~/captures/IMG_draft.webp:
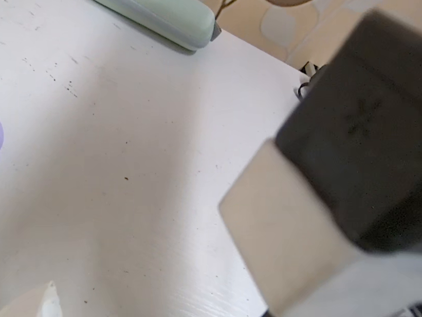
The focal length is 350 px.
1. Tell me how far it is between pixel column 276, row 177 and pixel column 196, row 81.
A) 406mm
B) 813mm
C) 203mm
A
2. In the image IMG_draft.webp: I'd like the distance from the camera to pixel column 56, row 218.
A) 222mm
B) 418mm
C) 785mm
A
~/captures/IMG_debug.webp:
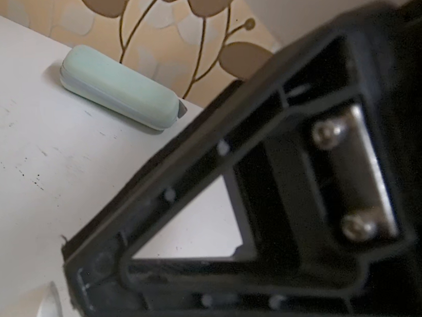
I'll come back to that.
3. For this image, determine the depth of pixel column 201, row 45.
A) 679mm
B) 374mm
A
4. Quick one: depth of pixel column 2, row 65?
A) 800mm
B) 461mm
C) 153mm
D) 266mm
B
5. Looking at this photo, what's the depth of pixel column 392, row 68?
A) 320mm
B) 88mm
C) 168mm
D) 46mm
B
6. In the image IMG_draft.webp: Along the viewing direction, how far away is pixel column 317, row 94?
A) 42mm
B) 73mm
B
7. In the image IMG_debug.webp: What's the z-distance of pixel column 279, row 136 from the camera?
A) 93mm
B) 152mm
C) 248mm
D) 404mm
A
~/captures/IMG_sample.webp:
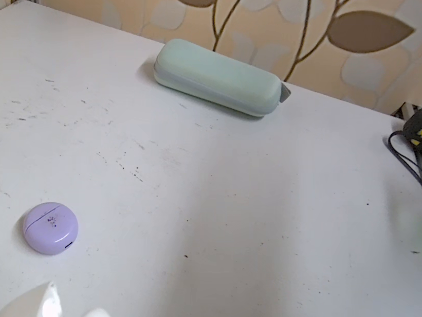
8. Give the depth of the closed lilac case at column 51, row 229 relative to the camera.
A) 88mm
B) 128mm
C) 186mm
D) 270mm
D
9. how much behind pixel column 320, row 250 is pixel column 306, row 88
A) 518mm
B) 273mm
B
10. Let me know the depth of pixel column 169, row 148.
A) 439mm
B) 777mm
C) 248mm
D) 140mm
A
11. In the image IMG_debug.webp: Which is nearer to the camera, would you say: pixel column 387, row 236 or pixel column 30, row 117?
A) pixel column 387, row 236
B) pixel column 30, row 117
A
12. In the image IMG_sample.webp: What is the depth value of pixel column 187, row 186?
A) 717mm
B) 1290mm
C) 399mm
C
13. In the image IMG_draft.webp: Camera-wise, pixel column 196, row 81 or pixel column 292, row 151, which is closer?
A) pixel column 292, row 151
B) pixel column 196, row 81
A
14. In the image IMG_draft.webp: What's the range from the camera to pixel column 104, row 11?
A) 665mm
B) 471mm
B
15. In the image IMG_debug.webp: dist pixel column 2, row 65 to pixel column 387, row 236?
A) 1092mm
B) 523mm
B
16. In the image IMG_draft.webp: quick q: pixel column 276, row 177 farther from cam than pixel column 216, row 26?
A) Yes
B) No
B
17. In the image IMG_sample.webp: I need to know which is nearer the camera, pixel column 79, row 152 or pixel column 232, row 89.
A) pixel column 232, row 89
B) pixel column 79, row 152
B
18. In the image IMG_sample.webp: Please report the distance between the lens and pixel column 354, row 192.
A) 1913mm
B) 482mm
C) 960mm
B
